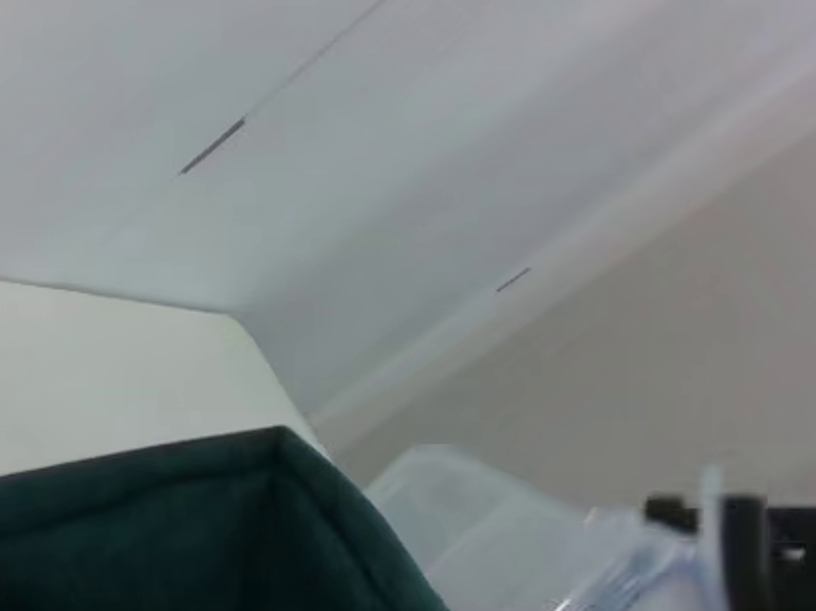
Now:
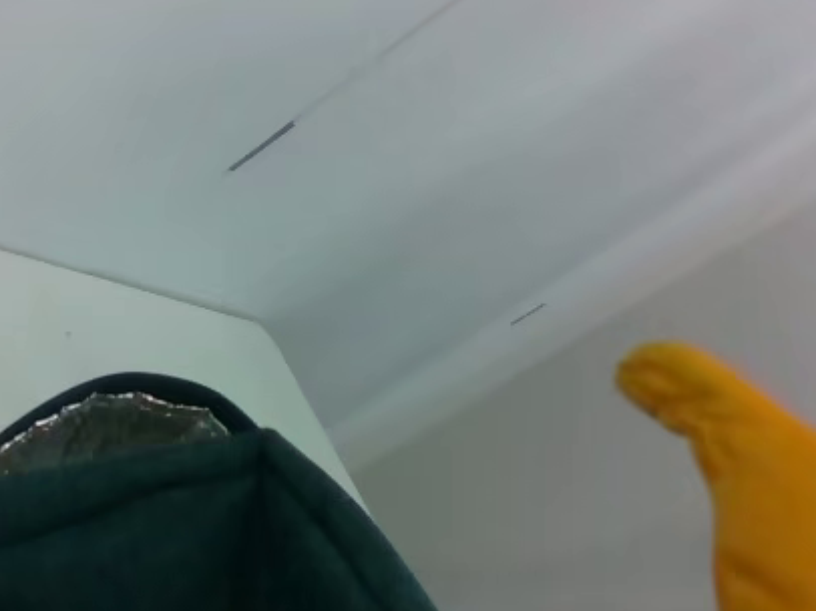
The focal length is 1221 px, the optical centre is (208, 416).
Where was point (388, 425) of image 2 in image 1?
[377, 399]
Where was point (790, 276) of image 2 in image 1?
[778, 223]
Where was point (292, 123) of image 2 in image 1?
[244, 119]
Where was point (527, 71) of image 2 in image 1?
[488, 45]
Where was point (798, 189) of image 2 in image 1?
[782, 136]
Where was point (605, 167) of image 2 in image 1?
[580, 132]
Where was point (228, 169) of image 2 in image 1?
[181, 171]
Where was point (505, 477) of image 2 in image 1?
[499, 444]
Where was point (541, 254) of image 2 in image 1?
[520, 222]
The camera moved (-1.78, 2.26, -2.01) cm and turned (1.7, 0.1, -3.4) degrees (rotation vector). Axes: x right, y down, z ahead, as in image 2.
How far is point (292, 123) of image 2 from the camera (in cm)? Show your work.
Match in image 1: (244, 119)
Lens distortion: small
Without the rotation = (244, 119) rotated by (-1.7, -0.1, 3.4) degrees = (258, 160)
Disparity in y = 160 - 123 = 37 px
Pixels from centre = 160 - 416 = -256 px
Depth = (focal length * move down - pixels from centre * move ahead) / disparity = (1221 * 2.26 - (-256) * (-2.01)) / 37 = (2759.46 - 514.56) / 37 = 2244.9 / 37 = 60.7 cm
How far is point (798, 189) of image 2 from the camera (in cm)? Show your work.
Match in image 1: (782, 136)
Lens distortion: small
Without the rotation = (782, 136) rotated by (-1.7, -0.1, 3.4) degrees = (790, 208)
Disparity in y = 208 - 189 = 19 px
Pixels from centre = 208 - 416 = -208 px
Depth = (focal length * move down - pixels from centre * move ahead) / disparity = (1221 * 2.26 - (-208) * (-2.01)) / 19 = (2759.46 - 418.08) / 19 = 2341.38 / 19 = 123.2 cm
